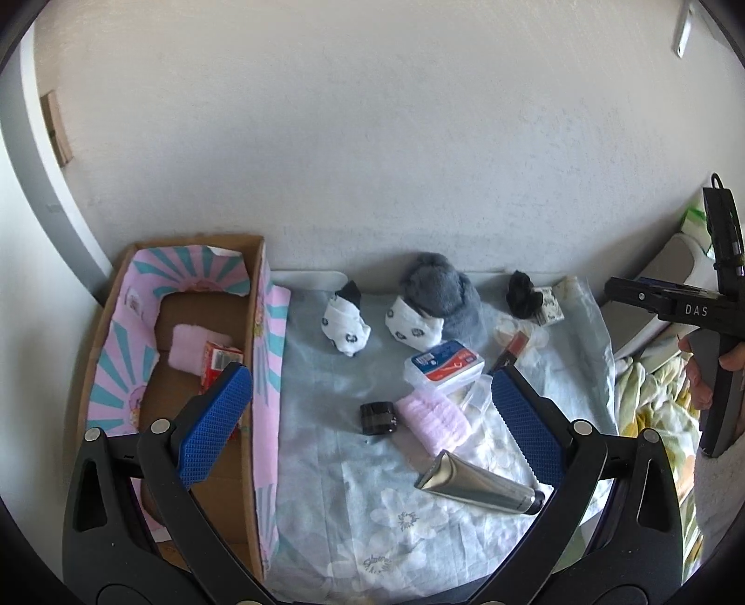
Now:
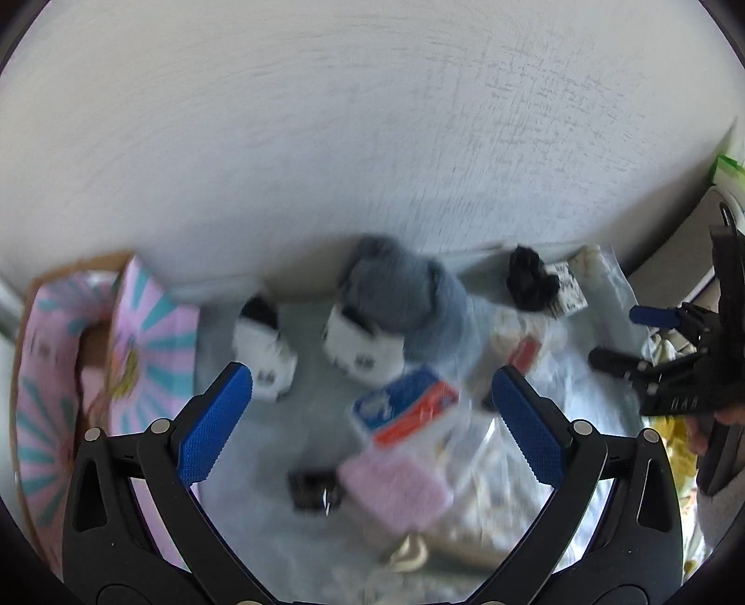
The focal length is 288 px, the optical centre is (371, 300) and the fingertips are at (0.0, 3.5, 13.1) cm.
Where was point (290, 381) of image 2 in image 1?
[364, 344]
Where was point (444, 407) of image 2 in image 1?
[468, 363]
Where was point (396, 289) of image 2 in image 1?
[443, 287]
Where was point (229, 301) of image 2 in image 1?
[319, 288]
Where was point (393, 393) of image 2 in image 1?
[435, 353]
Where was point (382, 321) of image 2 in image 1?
[429, 309]
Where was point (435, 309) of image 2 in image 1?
[464, 303]
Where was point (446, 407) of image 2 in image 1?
[469, 363]
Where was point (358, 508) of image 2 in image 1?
[408, 434]
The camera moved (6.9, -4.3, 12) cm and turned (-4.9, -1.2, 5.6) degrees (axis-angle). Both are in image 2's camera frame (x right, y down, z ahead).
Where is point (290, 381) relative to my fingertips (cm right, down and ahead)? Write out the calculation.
In image 1: (364, 344)
Lens distortion: small
Without the rotation = (364, 344) rotated by (4.9, 1.2, -5.6) degrees = (373, 319)
Shift in x = 373 - 290 = 83 px
Pixels from centre = 373 - 371 = 2 px
Depth = (focal length * move right - pixels from centre * move ahead) / shift = (288 * 6.9 - 2 * 12) / 83 = (1987.2 - 24) / 83 = 1963.2 / 83 = 23.7 cm
Right of the camera ≈ -7.0 cm
Down from the camera ≈ 7.1 cm
Offset = (right, down, depth) - fingertips = (-7.0, 7.1, 23.7) - (0.0, 3.5, 13.1) = (-7.0, 3.6, 10.6) cm
Between the fingers? no
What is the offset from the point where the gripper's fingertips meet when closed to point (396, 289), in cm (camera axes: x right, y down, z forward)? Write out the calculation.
In image 1: (443, 287)
Lens distortion: small
Without the rotation = (443, 287) rotated by (4.9, 1.2, -5.6) degrees = (447, 255)
Shift in x = 447 - 396 = 51 px
Pixels from centre = 447 - 371 = 76 px
Depth = (focal length * move right - pixels from centre * move ahead) / shift = (288 * 6.9 - 76 * 12) / 51 = (1987.2 - 912) / 51 = 1075.2 / 51 = 21.1 cm
Right of the camera = (x - centre x) * depth / focal length = (396 - 371) * 21.1 / 288 = 1.8 cm
Down from the camera = (y - centre y) * depth / focal length = (289 - 300) * 21.1 / 288 = -0.8 cm
Offset = (right, down, depth) - fingertips = (1.8, -0.8, 21.1) - (0.0, 3.5, 13.1) = (1.8, -4.3, 8.0) cm
Between the fingers? no
